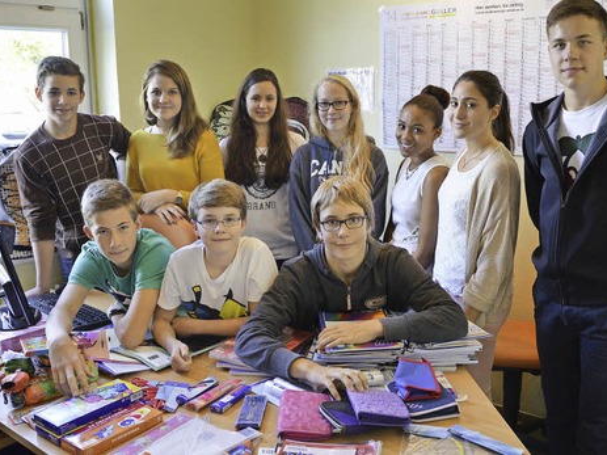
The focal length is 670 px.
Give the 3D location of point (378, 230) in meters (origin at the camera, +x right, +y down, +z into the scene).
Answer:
(0.28, 0.01, 2.50)

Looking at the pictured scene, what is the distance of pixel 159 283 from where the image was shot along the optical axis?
197 centimetres

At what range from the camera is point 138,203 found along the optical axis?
95.9 inches

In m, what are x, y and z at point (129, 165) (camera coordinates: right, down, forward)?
(-0.67, -0.24, 2.62)

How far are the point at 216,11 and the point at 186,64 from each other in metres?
0.35

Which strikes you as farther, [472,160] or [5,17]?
[5,17]

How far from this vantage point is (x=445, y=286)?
2.13m

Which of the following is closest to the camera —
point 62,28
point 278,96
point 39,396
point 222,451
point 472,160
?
point 222,451

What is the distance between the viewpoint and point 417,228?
2282 mm

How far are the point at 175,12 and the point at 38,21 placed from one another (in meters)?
0.66

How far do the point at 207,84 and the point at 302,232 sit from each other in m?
1.55

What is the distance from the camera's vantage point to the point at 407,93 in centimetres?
322

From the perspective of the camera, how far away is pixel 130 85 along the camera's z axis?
3.19 metres

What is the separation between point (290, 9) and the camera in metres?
3.61

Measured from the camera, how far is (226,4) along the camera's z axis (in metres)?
3.61

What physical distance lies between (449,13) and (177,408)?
2.21m

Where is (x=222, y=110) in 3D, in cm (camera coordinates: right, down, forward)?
(-44, -63, 362)

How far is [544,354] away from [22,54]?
2515 millimetres

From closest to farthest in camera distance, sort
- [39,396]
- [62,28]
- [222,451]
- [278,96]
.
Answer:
1. [222,451]
2. [39,396]
3. [278,96]
4. [62,28]

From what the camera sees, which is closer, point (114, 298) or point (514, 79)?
point (114, 298)

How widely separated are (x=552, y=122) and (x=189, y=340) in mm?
1210

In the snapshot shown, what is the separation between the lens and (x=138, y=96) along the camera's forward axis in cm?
323

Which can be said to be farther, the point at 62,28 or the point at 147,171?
the point at 62,28
